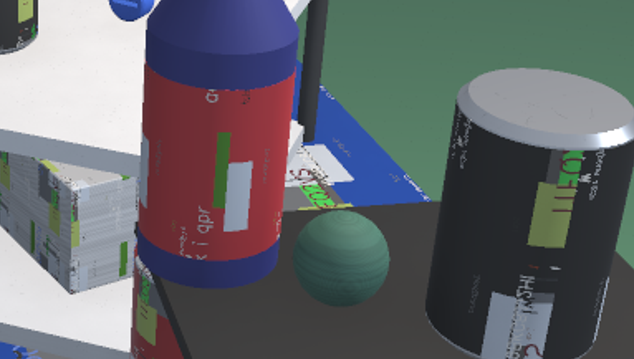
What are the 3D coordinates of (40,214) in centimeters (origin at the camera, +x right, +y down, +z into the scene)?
(-18.5, 2.4, 89.3)

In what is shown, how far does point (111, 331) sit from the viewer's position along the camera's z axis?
85.0 cm

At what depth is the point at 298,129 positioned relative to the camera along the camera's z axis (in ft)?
3.767

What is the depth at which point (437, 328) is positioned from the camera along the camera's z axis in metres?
0.590

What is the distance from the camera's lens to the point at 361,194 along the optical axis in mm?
1086

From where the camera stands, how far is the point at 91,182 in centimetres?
85.7

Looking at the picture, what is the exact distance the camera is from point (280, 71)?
576 millimetres

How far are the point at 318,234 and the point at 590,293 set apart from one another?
0.378 feet

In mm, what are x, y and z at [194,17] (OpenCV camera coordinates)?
(-51, -68, 561)

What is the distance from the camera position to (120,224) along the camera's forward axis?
2.898ft

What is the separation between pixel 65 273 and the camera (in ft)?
2.890

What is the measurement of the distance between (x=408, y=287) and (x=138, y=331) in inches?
7.02

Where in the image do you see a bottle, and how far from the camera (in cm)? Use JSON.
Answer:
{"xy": [217, 111], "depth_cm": 57.0}
